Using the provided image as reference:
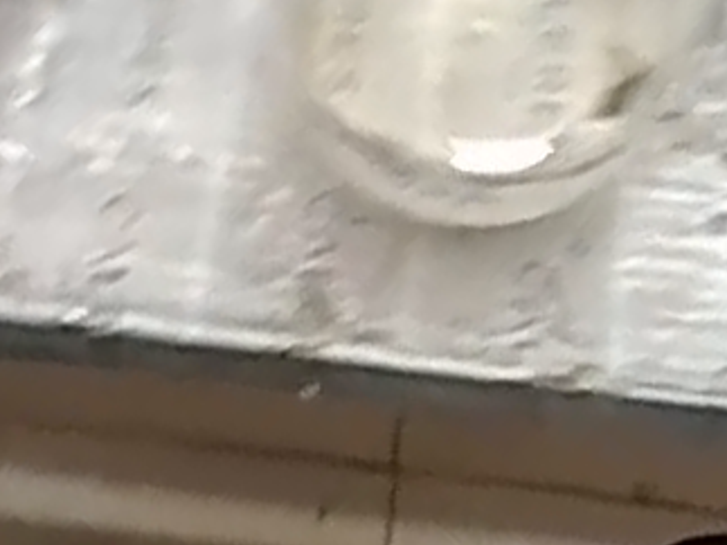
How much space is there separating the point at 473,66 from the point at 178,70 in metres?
0.08

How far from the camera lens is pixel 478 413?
127.4cm

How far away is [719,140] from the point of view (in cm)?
46.3

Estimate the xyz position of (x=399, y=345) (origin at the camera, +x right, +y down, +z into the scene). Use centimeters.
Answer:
(1.0, 1.9, 44.8)

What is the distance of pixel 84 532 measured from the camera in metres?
1.25

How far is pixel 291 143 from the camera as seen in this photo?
1.500ft

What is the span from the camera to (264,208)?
17.88 inches

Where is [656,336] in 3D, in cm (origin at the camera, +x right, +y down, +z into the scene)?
(7.8, 1.7, 44.8)

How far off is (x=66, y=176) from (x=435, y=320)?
0.352ft

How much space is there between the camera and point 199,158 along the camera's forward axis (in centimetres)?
45.8

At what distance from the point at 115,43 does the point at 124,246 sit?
0.06 meters

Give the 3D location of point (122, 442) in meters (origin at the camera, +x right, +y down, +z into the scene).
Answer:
(-0.177, 0.125, 1.241)

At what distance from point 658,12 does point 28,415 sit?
2.719 ft

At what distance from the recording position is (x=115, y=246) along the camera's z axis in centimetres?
45.3

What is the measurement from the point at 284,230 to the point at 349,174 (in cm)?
2.3

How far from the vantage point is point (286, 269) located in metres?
0.45

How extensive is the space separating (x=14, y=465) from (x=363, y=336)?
819 mm

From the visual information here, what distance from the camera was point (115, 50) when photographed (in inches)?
18.40
